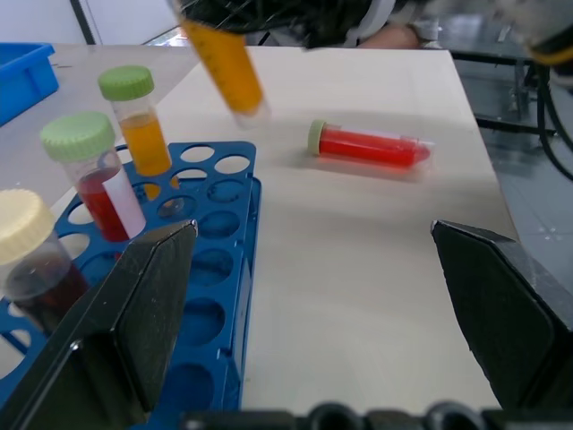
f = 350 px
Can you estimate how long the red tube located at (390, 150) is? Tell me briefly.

Taking its longest dimension, the red tube located at (390, 150) measures about 115 millimeters.

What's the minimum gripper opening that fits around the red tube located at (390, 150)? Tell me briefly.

The real width of the red tube located at (390, 150) is roughly 27 millimeters.

